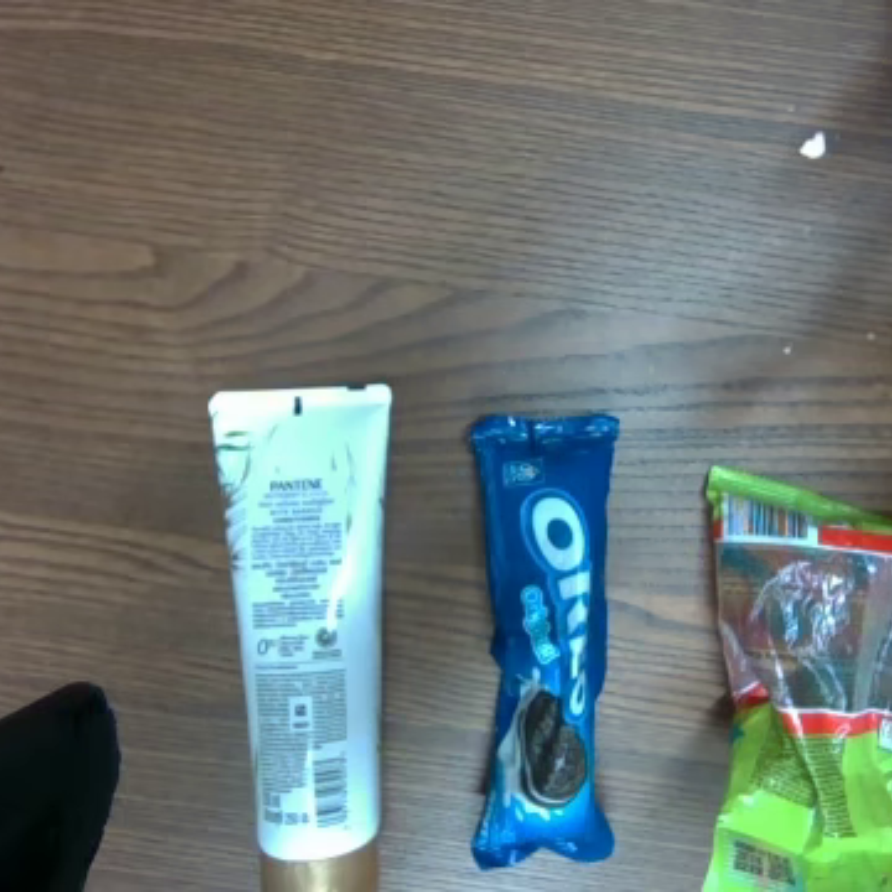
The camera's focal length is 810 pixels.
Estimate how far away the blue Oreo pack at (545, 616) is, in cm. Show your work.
Real size ≈ 17.5 cm
Edge pixels: (545, 419), (545, 846)
Size in the image = 846 − 419 = 427 px
Distance from the camera = focal length × real size ÷ size in the image = 810 × 17.5 ÷ 427 = 33.2 cm
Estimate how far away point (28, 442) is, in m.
0.349
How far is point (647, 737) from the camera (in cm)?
36.2
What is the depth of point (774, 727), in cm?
32.5
